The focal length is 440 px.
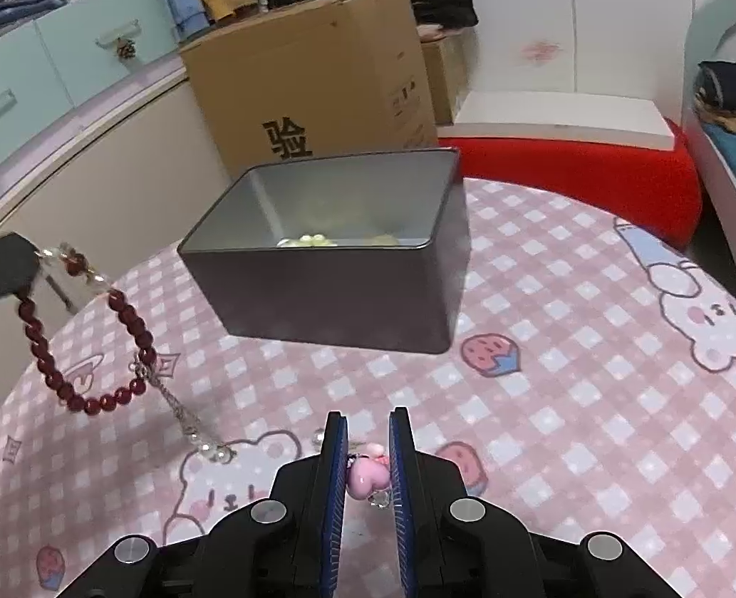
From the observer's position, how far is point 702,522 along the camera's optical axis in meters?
0.12

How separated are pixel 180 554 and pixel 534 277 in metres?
0.23

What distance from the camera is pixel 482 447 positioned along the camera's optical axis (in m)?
0.18

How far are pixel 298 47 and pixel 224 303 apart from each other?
0.69m

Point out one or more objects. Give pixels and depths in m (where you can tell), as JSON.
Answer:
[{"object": "cardboard box", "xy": [315, 84], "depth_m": 0.795}, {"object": "bracelet", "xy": [87, 348]}, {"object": "round table", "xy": [586, 419], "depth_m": 0.177}, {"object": "grey metal tin", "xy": [344, 305], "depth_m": 0.217}, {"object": "red cushion", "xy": [579, 162], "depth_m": 1.065}, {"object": "small pink charm", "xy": [369, 476], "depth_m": 0.121}]

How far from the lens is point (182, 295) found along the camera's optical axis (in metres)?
0.32

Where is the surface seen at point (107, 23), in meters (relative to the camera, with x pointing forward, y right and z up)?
(0.735, -0.592, 0.643)

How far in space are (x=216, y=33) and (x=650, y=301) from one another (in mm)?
1005

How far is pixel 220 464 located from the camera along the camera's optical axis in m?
0.20

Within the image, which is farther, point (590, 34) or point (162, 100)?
point (590, 34)

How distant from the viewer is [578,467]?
16.2 cm

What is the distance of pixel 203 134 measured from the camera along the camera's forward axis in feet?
3.20

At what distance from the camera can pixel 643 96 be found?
45.08 inches

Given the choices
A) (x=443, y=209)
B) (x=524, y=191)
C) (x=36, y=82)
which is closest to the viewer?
(x=443, y=209)

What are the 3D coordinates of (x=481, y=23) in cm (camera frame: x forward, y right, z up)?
(120.1, 36.8, 90.2)

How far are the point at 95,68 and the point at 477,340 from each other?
1.01 m

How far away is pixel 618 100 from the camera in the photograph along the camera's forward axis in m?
1.15

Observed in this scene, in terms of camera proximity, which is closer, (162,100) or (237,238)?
(237,238)
